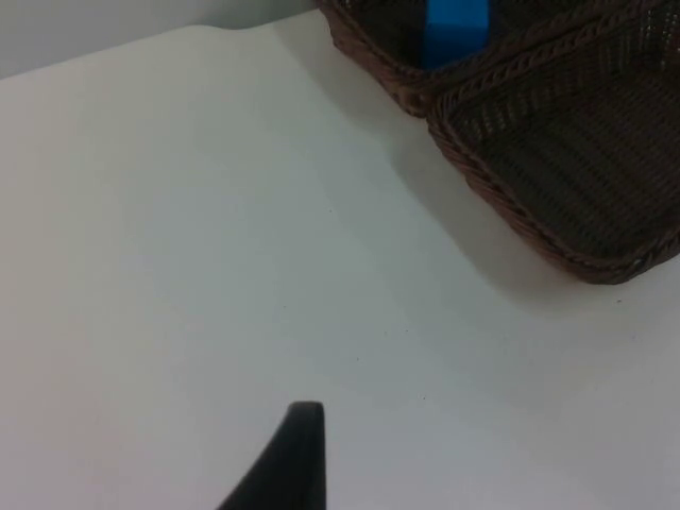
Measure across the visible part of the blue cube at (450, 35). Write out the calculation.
Real size ~ 5.2 cm
Edge pixels: (423, 35), (488, 35)
Size in pixels = 488 - 423 = 65 px
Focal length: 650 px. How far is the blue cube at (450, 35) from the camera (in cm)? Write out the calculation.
Distance from the camera = focal length * real size / size in pixels = 650 * 5.2 / 65 = 52.0 cm
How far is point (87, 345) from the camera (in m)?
0.452
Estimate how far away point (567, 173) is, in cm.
50.8
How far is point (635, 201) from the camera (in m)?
0.494
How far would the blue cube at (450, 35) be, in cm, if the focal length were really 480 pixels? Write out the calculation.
Distance from the camera = focal length * real size / size in pixels = 480 * 5.2 / 65 = 38.4 cm
